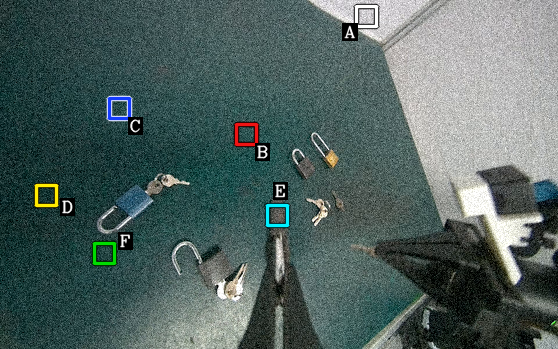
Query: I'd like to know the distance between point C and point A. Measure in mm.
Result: 738
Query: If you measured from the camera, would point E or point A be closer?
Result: point E
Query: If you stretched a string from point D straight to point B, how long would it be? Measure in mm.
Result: 220
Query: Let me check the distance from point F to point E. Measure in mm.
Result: 189
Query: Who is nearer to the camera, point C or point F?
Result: point F
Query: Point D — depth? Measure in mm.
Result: 177
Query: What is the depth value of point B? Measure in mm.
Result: 307
